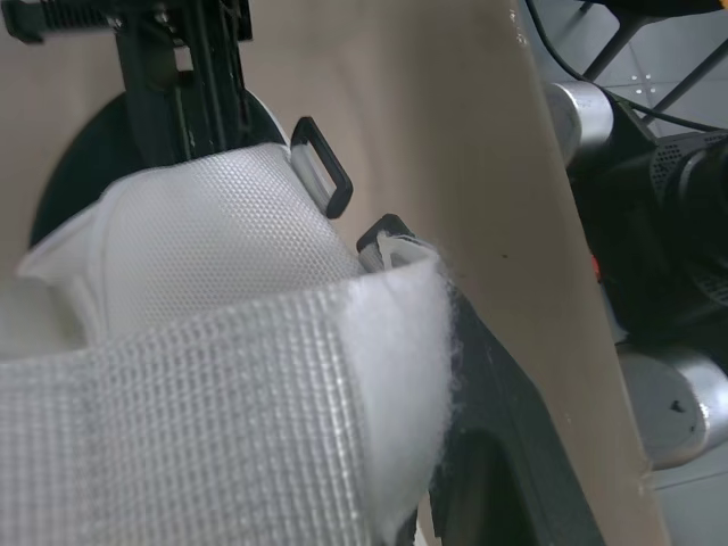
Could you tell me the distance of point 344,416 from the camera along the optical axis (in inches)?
2.64

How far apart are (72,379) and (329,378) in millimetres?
44

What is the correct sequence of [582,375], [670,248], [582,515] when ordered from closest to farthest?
[582,515] → [582,375] → [670,248]

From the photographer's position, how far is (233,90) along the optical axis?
134mm

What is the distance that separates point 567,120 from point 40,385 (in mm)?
395

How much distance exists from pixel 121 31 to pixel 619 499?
0.26 m

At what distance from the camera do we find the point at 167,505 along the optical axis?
0.07m

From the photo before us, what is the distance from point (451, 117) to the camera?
0.22m

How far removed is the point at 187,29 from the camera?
0.14m

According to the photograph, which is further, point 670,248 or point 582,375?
point 670,248

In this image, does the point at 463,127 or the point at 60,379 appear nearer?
the point at 60,379

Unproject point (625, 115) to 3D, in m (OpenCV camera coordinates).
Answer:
(0.215, -0.127, 0.367)

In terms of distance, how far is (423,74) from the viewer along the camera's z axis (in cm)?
22.2

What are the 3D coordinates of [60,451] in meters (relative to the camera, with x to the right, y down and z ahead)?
(-0.048, 0.029, 0.068)

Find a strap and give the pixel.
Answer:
[206, 420]

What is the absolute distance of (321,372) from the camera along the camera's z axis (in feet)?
0.22

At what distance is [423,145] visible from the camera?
8.39 inches

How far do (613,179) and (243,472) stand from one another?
0.36 m
